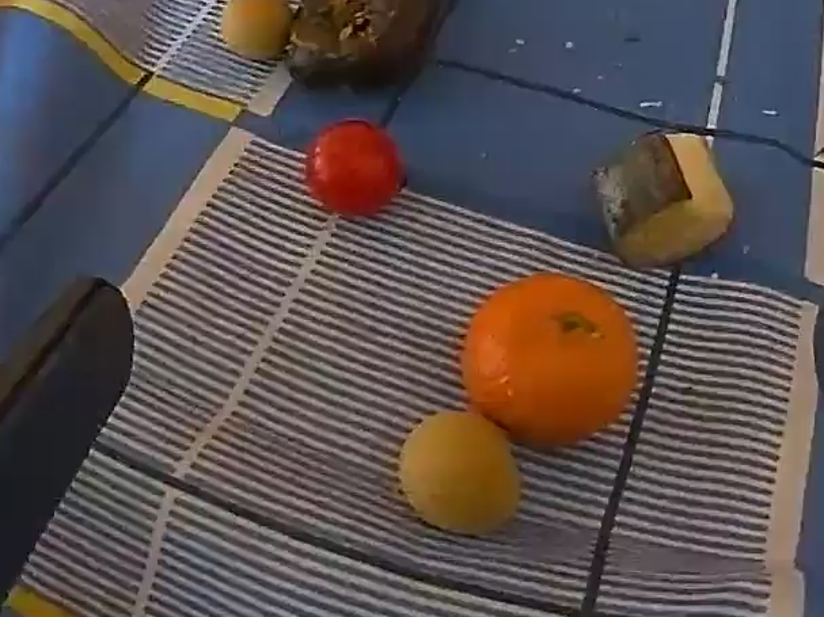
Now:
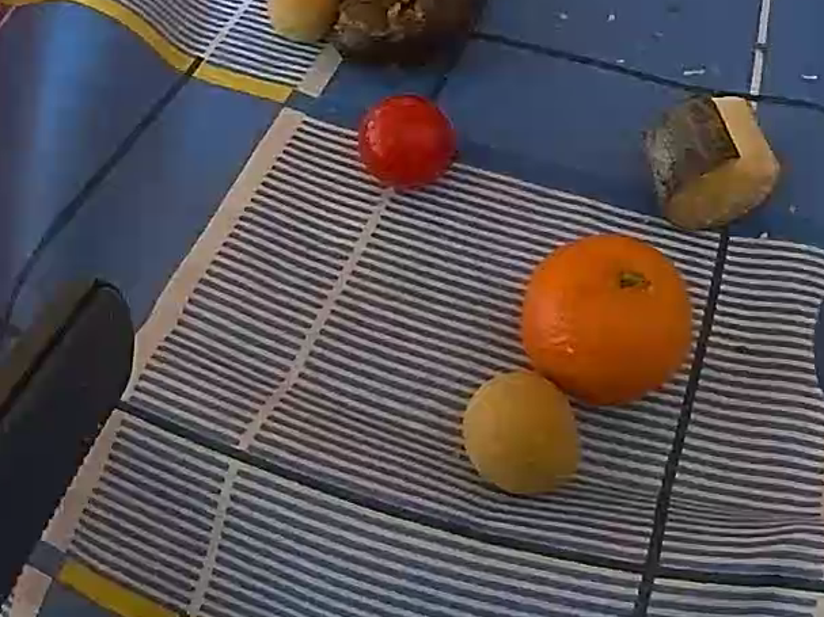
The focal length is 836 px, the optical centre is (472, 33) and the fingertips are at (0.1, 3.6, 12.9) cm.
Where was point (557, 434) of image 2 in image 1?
[496, 474]
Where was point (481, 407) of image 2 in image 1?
[420, 444]
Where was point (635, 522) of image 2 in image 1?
[573, 565]
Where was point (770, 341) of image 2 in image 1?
[718, 383]
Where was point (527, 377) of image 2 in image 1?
[468, 415]
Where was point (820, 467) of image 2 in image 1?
[764, 512]
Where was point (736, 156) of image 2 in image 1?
[689, 197]
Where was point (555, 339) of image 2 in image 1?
[495, 381]
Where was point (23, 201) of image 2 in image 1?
out of view
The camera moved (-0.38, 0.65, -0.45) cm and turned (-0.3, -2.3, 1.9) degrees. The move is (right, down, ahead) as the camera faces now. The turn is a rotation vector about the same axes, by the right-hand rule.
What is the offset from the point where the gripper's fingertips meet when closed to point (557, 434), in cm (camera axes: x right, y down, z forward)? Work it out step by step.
Same point in image 1: (496, 474)
Lens distortion: too large to triangulate
Depth ≈ 16.0 cm
Right of the camera ≈ 1.8 cm
Down from the camera ≈ 8.4 cm
Offset = (right, down, depth) - fingertips = (1.8, 8.4, 16.0) - (0.1, 3.6, 12.9) = (1.7, 4.8, 3.1) cm
If I closed now, would that point be between the fingertips? no
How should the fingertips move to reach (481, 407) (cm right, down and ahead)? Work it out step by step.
Same point in image 1: (420, 444)
Lens distortion: too large to triangulate
Depth ≈ 16.7 cm
Right of the camera ≈ 0.2 cm
Down from the camera ≈ 8.0 cm
Offset = (right, down, depth) - fingertips = (0.2, 8.0, 16.7) - (0.1, 3.6, 12.9) = (0.1, 4.4, 3.8) cm
If I closed now, would that point be between the fingertips? no
